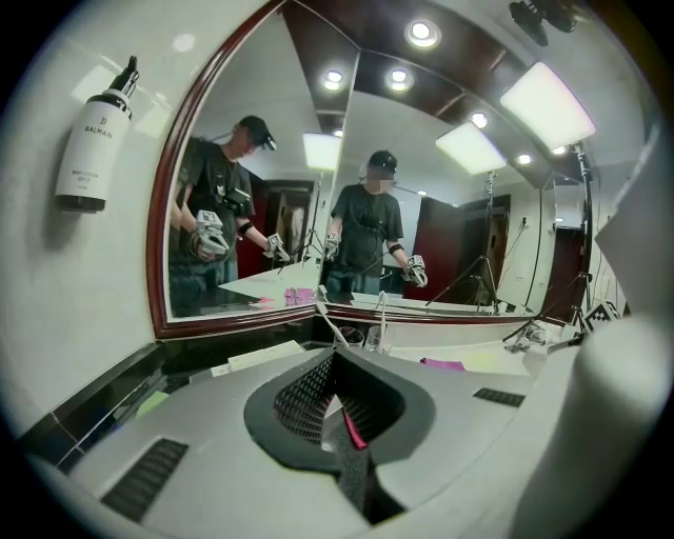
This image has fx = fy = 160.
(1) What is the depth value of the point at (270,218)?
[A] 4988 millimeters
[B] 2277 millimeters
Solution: [B]
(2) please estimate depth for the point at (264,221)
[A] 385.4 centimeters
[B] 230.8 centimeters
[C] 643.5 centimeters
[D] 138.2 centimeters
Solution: [B]
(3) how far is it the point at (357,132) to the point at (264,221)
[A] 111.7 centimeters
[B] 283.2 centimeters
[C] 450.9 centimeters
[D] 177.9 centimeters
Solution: [D]
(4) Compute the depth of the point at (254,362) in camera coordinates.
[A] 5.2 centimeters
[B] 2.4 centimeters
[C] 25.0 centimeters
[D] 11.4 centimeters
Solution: [C]
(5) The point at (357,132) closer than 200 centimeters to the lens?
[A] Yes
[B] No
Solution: [A]
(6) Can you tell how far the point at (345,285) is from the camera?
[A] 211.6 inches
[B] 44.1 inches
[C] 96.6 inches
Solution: [B]
